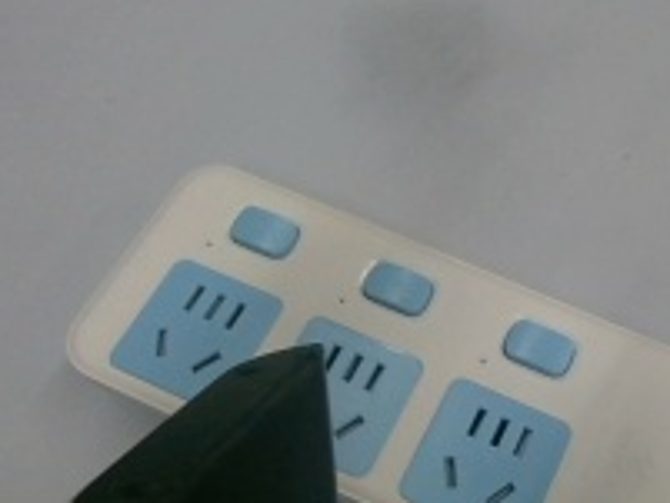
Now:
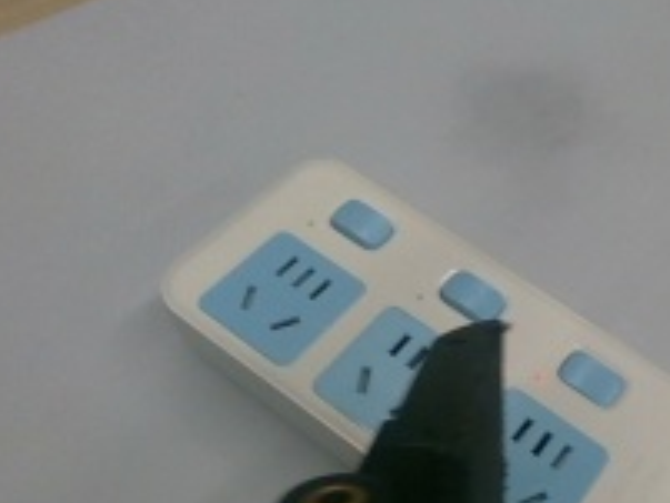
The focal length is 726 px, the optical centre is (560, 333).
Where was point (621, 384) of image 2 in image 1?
[573, 348]
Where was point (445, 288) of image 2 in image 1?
[366, 284]
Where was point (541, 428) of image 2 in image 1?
[496, 415]
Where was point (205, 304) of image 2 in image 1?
[117, 360]
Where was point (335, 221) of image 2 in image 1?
[234, 235]
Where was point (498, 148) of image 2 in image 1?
[402, 100]
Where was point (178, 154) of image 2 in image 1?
[59, 186]
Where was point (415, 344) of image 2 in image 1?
[346, 354]
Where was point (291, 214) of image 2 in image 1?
[187, 238]
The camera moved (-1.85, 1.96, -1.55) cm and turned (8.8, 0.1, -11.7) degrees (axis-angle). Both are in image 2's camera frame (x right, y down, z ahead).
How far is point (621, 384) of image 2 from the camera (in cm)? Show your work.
In image 1: (573, 348)
Lens distortion: small
Without the rotation = (573, 348) rotated by (-8.8, -0.1, 11.7) degrees = (557, 462)
Parallax in y = 462 - 384 = 78 px
Pixels from centre = 462 - 333 = 129 px
Depth = (focal length · move down - pixels from centre · move ahead) / parallax = (726 · 1.96 - 129 · (-1.55)) / 78 = (1422.96 - (-199.95)) / 78 = 1622.91 / 78 = 20.8 cm
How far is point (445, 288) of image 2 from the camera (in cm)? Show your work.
In image 1: (366, 284)
Lens distortion: small
Without the rotation = (366, 284) rotated by (-8.8, -0.1, 11.7) degrees = (368, 356)
Parallax in x = 368 - 445 = -77 px
Pixels from centre = 368 - 560 = -192 px
Depth = (focal length · move right - pixels from centre · move ahead) / parallax = (726 · (-1.85) - (-192) · (-1.55)) / (-77) = (-1343.1 - 297.6) / (-77) = -1640.7 / (-77) = 21.3 cm
